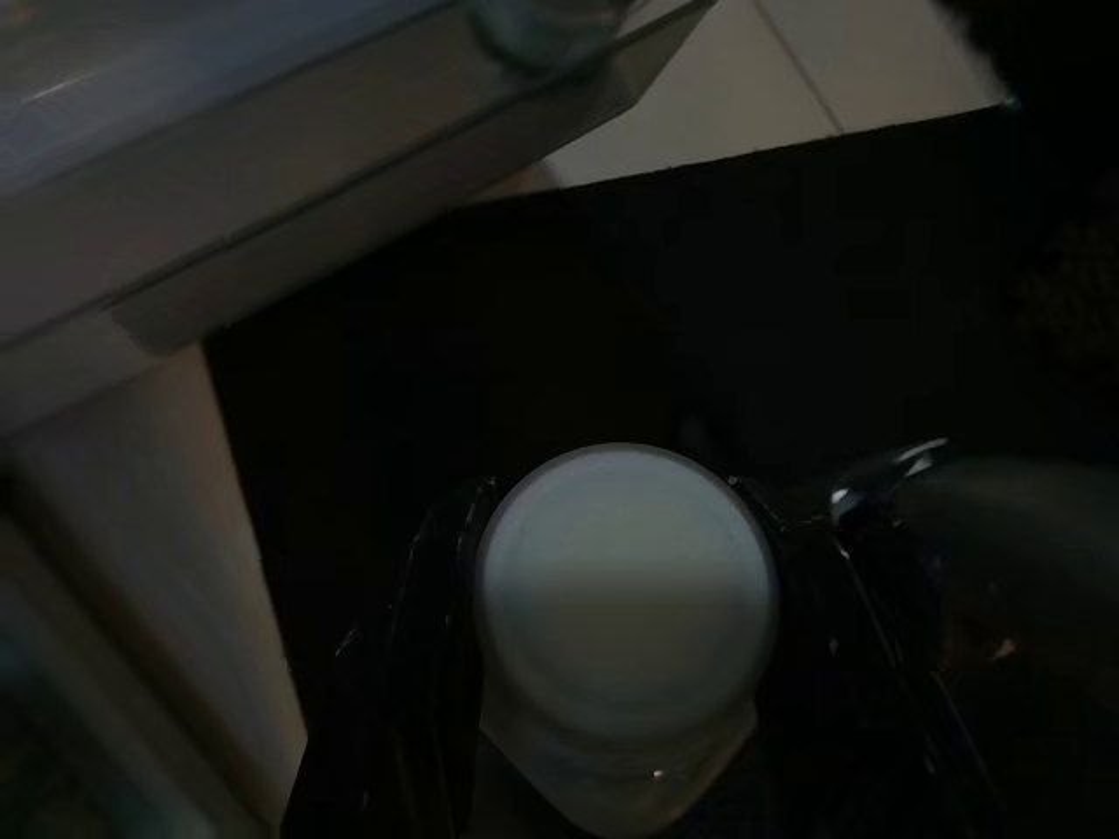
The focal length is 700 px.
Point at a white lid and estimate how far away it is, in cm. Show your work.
Position in the image: (626, 589)
Edge pixels: (479, 592), (775, 592)
Apparent span = 775 − 479 = 296 px
Actual span ≈ 3.3 cm
Distance = focal length × actual span / apparent span = 700 × 3.3 / 296 = 7.8 cm
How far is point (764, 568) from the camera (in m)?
0.080
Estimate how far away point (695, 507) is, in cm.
8.2
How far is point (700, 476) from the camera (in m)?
0.083
